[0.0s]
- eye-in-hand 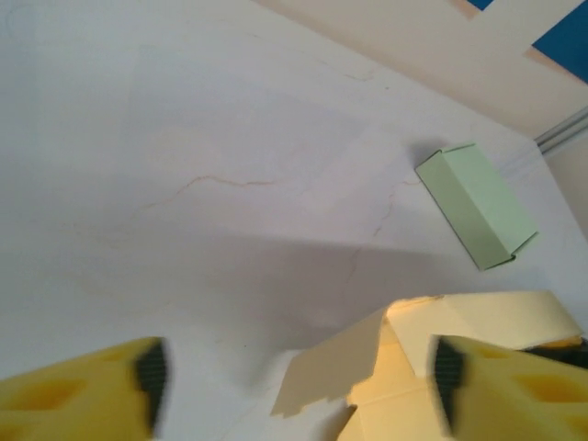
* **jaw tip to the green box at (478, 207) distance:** 0.388 meters.
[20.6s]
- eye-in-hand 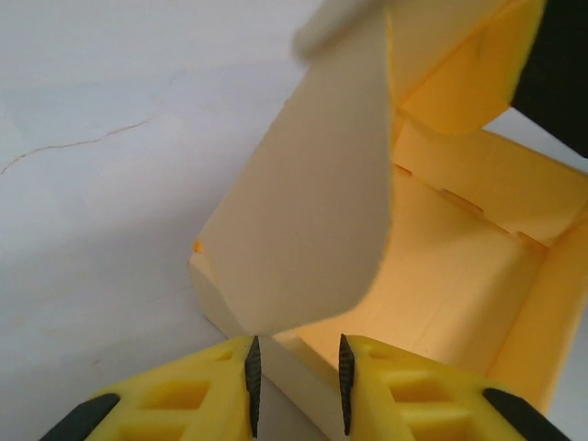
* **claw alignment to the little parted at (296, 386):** Left: 0.001 meters; down: 0.029 meters.
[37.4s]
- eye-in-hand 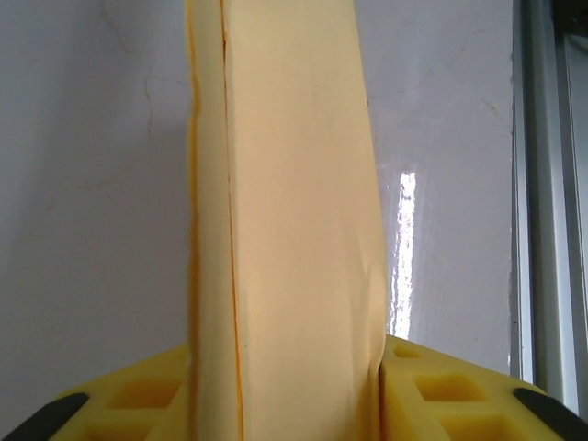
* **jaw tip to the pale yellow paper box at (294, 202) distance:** 0.044 meters.
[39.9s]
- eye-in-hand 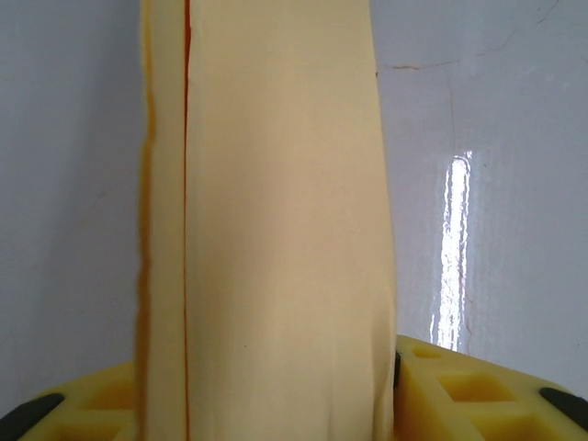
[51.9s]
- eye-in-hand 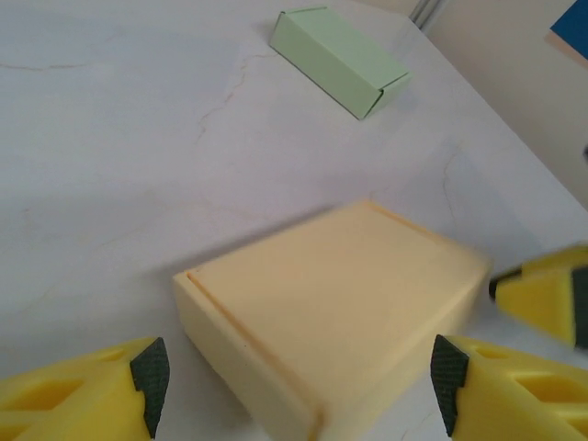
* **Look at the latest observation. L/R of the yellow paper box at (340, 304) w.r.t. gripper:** Right.
